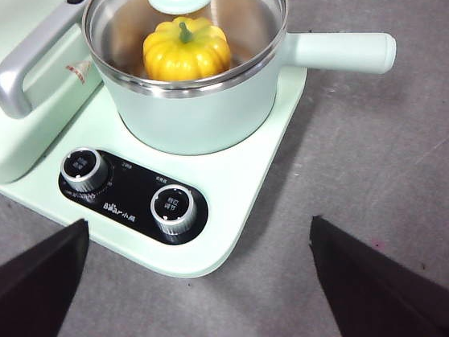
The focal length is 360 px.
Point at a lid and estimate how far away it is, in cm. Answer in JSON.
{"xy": [245, 6], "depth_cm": 30.3}
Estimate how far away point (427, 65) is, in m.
0.410
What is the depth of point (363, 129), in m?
0.373
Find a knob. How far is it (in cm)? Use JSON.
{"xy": [84, 171], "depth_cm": 29.1}
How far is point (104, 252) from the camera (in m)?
0.330
